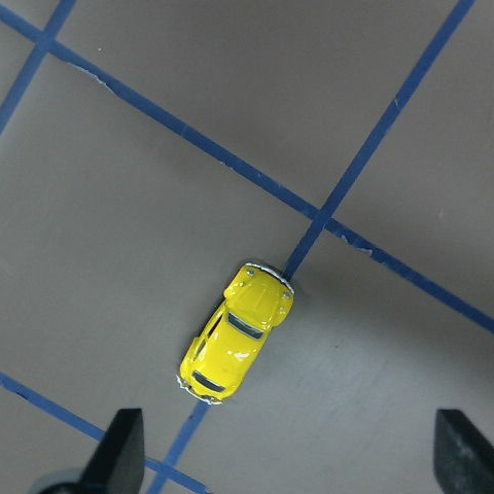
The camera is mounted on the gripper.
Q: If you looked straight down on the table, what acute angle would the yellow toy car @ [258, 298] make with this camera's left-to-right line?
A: 56°
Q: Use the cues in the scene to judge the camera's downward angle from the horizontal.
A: 82°
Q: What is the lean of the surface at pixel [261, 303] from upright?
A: 69°
